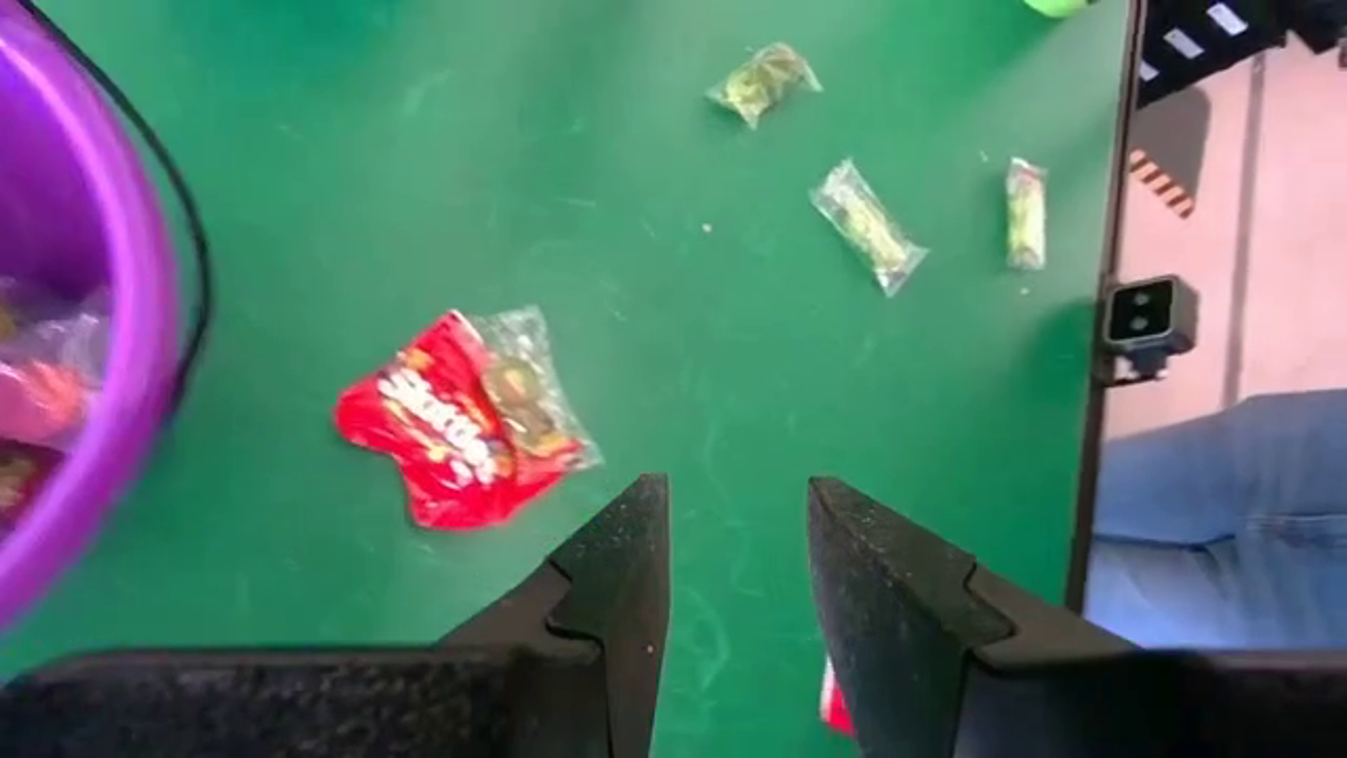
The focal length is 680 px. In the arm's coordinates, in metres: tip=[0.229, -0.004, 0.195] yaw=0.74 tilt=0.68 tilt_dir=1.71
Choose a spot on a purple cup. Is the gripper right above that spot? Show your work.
Purple cup: pixel (53, 251)
Going straight down, the gripper lands at: (514, 515)
Gap right in the picture ≈ -0.155 m
Gap up in the picture ≈ 0.083 m
Picture right, in the arm's axes = (cos(yaw), sin(yaw)) = (cos(0.74), sin(0.74)) = (0.738, 0.674)
Picture up, in the arm's axes = (-sin(yaw), cos(yaw)) = (-0.674, 0.738)
Move = gap right * picture right + gap up * picture up = -0.155 * (0.738, 0.674) + 0.083 * (-0.674, 0.738) = (-0.170, -0.043) m
Target = tip + move = (0.229, -0.004) + (-0.170, -0.043) = (0.059, -0.047) m
Length of the move = sqrt((-0.170)^2 + (-0.043)^2) = 0.175 m
Lined up (within 0.02 m)? 0.175 >= 0.02, so no
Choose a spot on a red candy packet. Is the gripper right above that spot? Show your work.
Red candy packet: pixel (459, 409)
Going straight down, the gripper lands at: (514, 515)
Gap right in the picture ≈ -0.025 m
Gap up in the picture ≈ 0.042 m
Picture right, in the arm's axes = (cos(yaw), sin(yaw)) = (cos(0.74), sin(0.74)) = (0.738, 0.674)
Picture up, in the arm's axes = (-sin(yaw), cos(yaw)) = (-0.674, 0.738)
Move = gap right * picture right + gap up * picture up = -0.025 * (0.738, 0.674) + 0.042 * (-0.674, 0.738) = (-0.047, 0.014) m
Target = tip + move = (0.229, -0.004) + (-0.047, 0.014) = (0.182, 0.010) m
Length of the move = sqrt((-0.047)^2 + 0.014^2) = 0.049 m
Lined up (within 0.02 m)? 0.049 >= 0.02, so no
